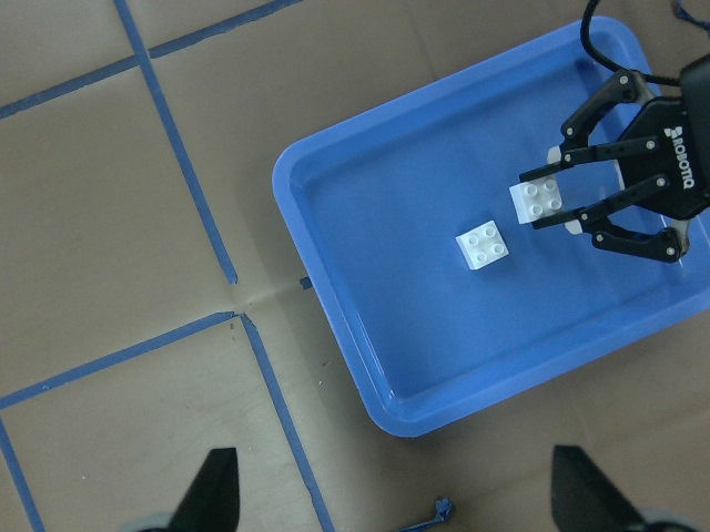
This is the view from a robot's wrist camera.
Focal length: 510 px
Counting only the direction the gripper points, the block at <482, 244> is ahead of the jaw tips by 28.9 cm.
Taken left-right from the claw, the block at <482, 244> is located 9.4 cm to the right.
